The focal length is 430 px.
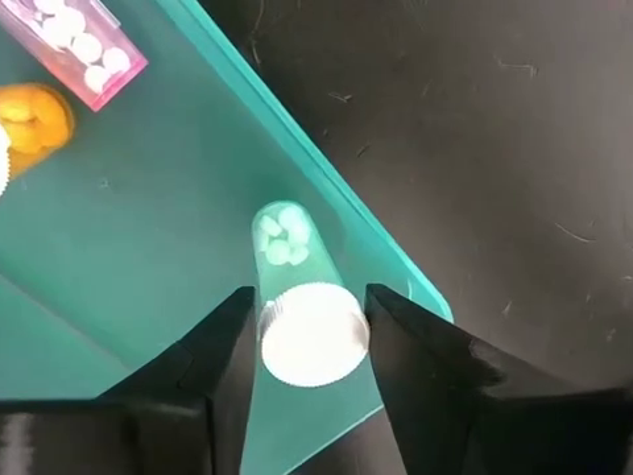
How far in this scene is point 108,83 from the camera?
11.9cm

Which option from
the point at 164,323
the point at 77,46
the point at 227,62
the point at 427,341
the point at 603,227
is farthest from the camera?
the point at 603,227

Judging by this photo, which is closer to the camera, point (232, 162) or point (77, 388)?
point (232, 162)

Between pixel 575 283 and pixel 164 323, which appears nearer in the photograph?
pixel 164 323

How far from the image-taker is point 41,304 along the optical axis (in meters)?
0.156

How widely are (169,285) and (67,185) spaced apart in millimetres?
52

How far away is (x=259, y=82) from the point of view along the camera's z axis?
0.479 ft

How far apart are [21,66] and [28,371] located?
12.1 centimetres

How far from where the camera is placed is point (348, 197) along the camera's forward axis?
168 millimetres

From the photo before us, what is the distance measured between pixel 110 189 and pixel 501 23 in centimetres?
15.4

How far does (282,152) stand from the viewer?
0.155m

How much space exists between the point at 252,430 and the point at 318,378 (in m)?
0.064

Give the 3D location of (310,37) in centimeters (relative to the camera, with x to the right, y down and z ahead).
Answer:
(-0.2, -6.9, 14.7)

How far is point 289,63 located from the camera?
149 millimetres

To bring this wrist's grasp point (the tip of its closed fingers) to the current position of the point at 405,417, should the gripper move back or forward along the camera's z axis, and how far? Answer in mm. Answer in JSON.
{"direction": "back", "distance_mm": 25}

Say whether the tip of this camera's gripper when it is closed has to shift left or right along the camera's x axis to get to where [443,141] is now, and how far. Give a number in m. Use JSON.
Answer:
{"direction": "right", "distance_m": 0.049}

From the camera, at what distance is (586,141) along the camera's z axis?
0.188m

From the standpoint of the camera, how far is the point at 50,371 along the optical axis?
171 millimetres

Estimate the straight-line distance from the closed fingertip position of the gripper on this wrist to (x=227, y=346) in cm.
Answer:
4.1

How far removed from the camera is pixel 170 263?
162 millimetres

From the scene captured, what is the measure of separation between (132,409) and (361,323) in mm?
68

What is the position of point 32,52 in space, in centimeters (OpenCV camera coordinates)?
(-8.1, -5.3, 11.5)

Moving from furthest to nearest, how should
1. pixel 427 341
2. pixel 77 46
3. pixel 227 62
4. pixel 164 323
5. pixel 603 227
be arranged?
1. pixel 603 227
2. pixel 164 323
3. pixel 227 62
4. pixel 77 46
5. pixel 427 341

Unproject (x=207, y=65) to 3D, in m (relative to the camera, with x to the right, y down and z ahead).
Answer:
(-0.036, -0.057, 0.139)

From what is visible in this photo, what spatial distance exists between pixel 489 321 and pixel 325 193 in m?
0.109

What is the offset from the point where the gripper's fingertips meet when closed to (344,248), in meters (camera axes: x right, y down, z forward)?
(0.010, -0.014, 0.064)
